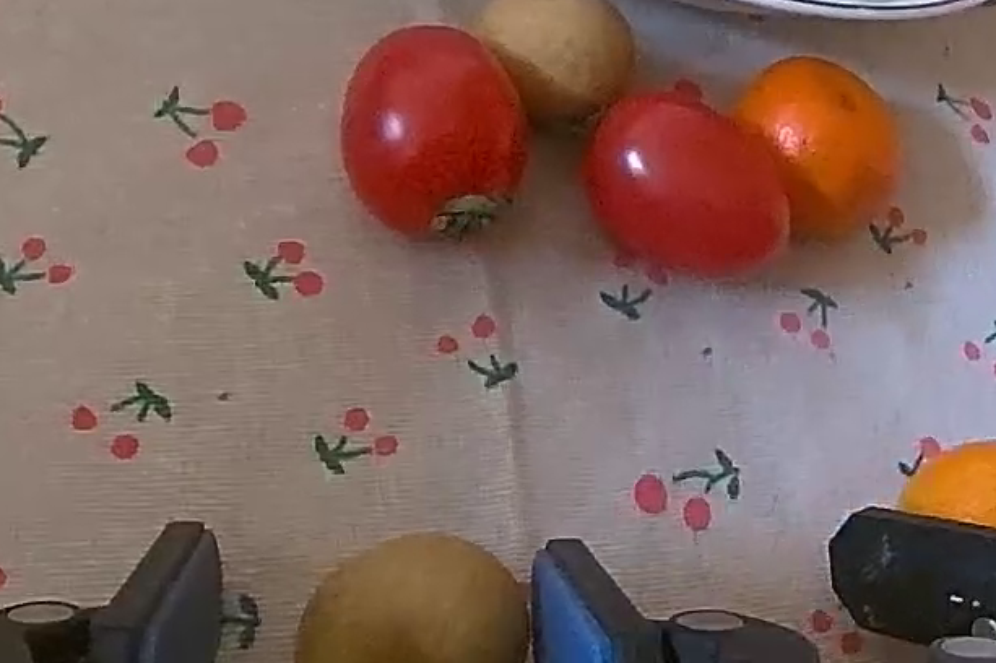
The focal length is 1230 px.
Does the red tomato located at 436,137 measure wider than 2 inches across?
No

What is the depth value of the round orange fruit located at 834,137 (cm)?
19.9 centimeters

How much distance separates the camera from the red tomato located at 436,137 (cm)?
18.5 centimeters

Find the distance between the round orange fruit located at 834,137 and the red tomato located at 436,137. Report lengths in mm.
71 millimeters

